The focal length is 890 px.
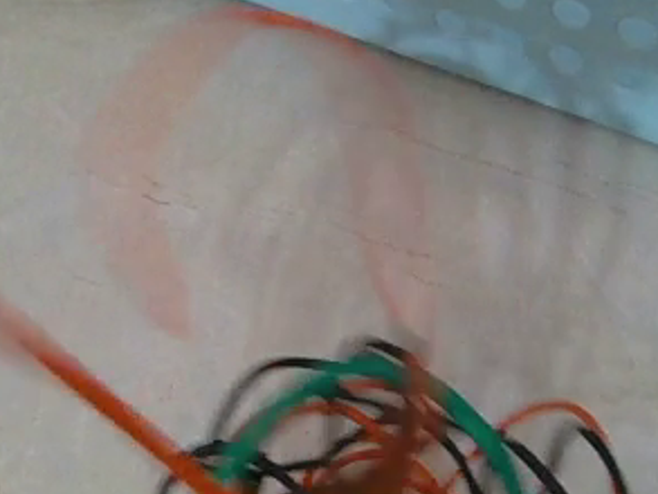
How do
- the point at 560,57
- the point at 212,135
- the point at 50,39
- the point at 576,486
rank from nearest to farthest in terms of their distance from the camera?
the point at 576,486
the point at 560,57
the point at 212,135
the point at 50,39

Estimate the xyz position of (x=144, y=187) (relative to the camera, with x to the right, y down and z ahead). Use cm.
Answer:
(-4.8, -1.6, 22.9)

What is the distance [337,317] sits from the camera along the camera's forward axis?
20.2 centimetres

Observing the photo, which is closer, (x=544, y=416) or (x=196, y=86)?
(x=544, y=416)

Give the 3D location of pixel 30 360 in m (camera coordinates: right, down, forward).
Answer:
(-0.070, 0.027, 0.207)

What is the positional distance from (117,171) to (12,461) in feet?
0.259

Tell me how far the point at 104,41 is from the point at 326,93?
2.86 inches

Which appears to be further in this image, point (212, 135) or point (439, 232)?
point (212, 135)

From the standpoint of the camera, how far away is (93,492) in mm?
188

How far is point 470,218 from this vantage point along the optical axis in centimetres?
21.1

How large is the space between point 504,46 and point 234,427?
10.8 centimetres

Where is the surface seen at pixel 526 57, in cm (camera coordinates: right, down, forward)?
(4.7, -4.5, 20.9)

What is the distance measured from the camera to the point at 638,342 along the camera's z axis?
19.0 cm

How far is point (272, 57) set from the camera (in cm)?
24.7

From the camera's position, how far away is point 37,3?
273 millimetres

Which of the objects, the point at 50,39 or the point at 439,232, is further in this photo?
the point at 50,39

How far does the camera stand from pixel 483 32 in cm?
20.9

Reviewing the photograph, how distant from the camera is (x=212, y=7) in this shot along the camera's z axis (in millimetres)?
261

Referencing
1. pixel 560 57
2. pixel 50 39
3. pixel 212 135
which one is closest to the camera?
pixel 560 57

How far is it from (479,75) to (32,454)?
0.141 metres

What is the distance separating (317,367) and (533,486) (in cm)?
5.1

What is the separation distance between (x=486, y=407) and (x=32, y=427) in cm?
10.0

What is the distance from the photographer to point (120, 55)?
10.07 inches
